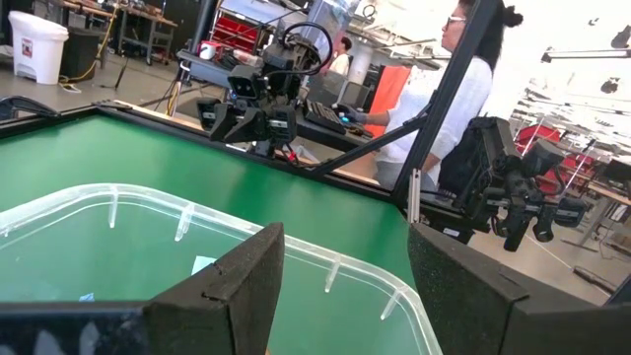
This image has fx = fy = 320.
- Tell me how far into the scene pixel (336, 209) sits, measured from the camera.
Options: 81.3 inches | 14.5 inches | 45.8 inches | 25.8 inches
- 25.8 inches
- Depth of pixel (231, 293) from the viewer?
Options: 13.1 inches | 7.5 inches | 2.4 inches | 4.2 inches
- 2.4 inches
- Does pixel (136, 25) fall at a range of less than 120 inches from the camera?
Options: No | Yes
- No
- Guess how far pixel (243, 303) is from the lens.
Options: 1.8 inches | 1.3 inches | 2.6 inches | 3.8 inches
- 2.6 inches
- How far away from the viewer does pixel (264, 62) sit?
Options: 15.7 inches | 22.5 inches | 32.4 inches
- 22.5 inches
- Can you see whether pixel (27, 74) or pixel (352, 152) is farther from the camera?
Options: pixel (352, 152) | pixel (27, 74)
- pixel (27, 74)
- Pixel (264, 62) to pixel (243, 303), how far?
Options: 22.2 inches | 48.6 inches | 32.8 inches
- 22.2 inches
